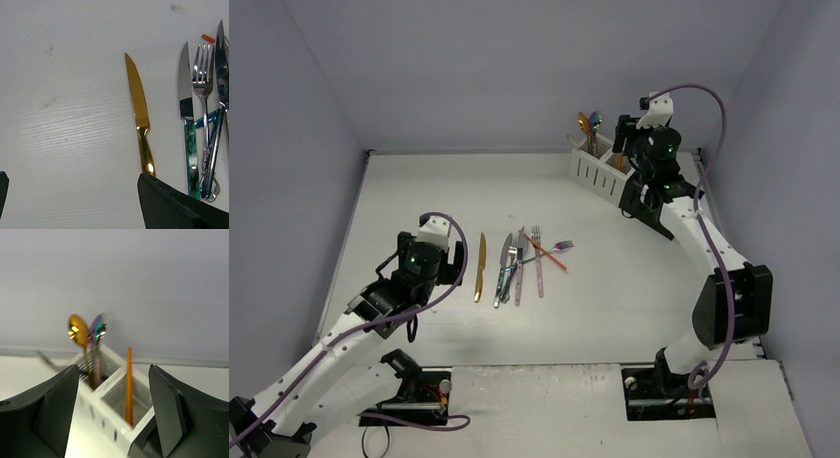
Operator: Is the target, the green-handled knife located at (187, 109), left or right of where the fingers are?
Robot: right
Operator: Relative to where the hand is now, is the pink-handled knife located at (228, 122) left or right?
Robot: right
Operator: Is the gripper to the left of the silver fork located at (203, 79) in the image? Yes or no?
Robot: yes
